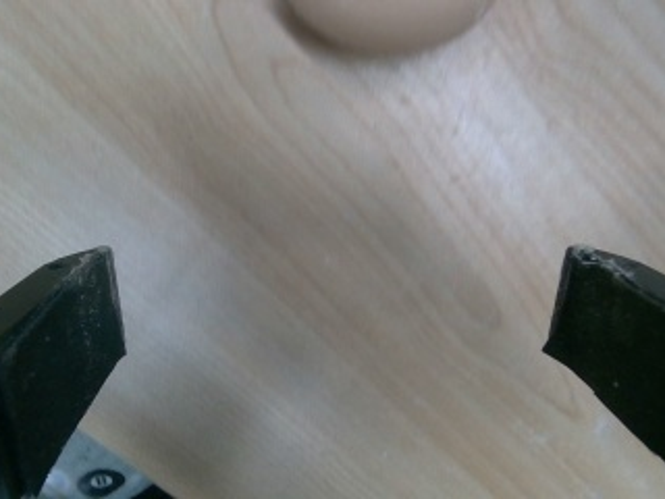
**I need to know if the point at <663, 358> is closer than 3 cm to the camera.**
no

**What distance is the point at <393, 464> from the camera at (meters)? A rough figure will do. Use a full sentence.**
The distance from the camera to the point at <393, 464> is 0.16 m.

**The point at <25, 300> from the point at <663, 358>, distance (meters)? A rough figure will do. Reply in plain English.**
Straight-line distance, the point at <25, 300> to the point at <663, 358>: 0.09 m.

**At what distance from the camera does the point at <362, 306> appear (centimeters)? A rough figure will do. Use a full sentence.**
Measured from the camera, the point at <362, 306> is 14 cm away.

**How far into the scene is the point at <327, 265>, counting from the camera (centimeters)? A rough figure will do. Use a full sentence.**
The range from the camera to the point at <327, 265> is 14 cm.

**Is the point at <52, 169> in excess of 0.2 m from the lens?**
no

